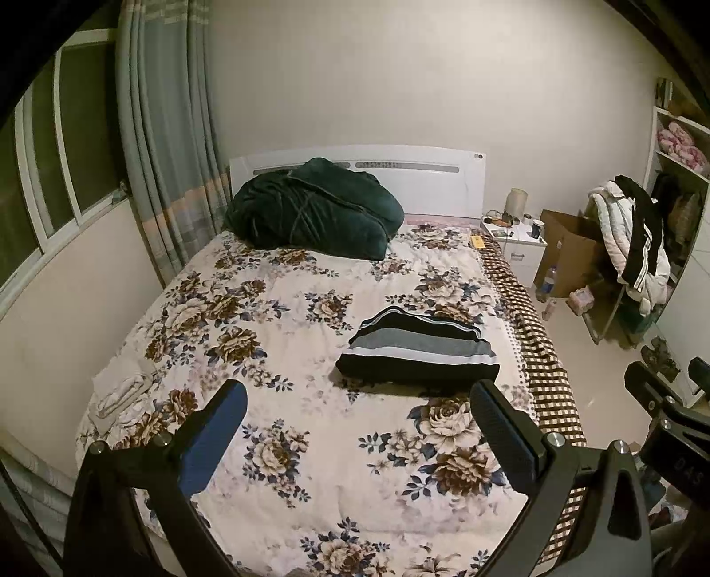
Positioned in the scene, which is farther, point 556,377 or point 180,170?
point 180,170

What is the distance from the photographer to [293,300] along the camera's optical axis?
100.3 centimetres

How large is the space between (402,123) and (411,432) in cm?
162.1

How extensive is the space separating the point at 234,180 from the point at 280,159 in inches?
15.06

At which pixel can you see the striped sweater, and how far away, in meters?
(419, 348), 0.704 meters

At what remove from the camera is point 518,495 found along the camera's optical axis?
0.431 metres

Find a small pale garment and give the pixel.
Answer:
(122, 390)

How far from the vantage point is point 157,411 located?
615 mm

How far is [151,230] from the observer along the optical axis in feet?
3.540

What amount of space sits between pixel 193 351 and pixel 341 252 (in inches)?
29.89

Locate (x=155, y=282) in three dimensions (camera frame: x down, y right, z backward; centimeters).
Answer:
(-9.9, -113.3, -122.0)

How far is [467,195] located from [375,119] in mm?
757

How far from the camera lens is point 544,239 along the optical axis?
1.552m

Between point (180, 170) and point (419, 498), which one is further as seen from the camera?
point (180, 170)

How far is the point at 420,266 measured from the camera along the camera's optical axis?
1168mm

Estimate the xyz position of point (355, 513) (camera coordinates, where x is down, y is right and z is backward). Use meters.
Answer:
(0.462, -0.003, -0.459)

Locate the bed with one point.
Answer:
[311, 466]

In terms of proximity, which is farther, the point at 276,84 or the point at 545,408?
the point at 276,84

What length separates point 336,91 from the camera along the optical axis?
1.299 metres

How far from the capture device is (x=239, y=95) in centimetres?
130.5
